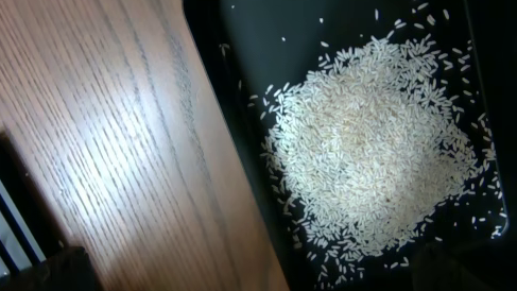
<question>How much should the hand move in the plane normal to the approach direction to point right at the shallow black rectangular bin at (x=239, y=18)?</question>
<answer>left 0.7 cm, then up 4.5 cm</answer>
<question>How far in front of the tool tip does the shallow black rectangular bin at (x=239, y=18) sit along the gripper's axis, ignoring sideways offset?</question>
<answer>17.5 cm</answer>
